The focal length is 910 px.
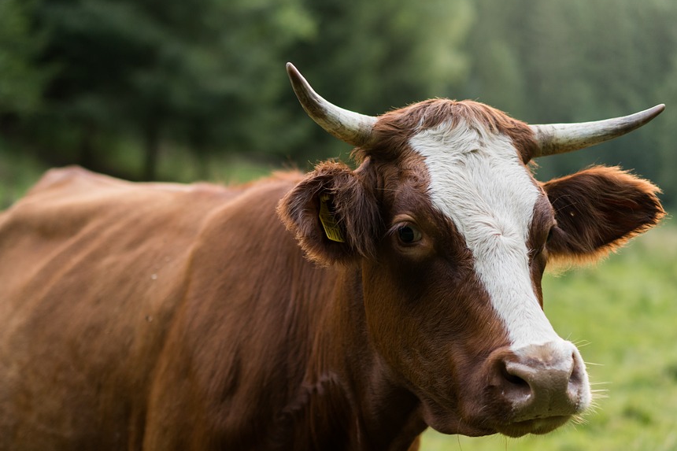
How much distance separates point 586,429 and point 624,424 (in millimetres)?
303

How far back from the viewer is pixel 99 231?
4152 millimetres

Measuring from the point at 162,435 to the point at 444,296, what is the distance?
1.15m

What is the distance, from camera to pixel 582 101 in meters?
29.2

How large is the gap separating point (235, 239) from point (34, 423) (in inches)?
48.8

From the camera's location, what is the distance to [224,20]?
68.6 feet

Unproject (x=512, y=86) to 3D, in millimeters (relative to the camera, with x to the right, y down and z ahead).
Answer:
(7178, -5739, 38252)

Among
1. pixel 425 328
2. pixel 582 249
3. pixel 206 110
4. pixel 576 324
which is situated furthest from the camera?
pixel 206 110

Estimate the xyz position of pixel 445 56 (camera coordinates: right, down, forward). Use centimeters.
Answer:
(376, -598, 3269)

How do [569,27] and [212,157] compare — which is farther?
[569,27]

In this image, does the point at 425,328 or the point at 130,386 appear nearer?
the point at 425,328

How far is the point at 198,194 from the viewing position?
3.94 m

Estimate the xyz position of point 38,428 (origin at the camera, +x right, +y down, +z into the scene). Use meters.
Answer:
(-1.24, 0.84, 3.67)

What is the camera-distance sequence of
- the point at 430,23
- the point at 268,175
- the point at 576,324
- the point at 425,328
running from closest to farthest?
the point at 425,328
the point at 268,175
the point at 576,324
the point at 430,23

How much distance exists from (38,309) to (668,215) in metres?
2.62

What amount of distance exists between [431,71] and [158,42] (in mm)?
15060

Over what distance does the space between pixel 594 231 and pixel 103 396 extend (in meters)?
1.89

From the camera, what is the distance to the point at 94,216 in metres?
4.34

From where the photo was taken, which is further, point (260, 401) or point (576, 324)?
point (576, 324)

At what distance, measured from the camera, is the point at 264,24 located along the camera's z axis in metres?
21.9

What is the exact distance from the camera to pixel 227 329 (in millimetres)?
3058

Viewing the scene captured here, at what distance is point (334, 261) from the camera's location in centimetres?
278

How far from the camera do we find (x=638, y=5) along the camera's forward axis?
18772 mm
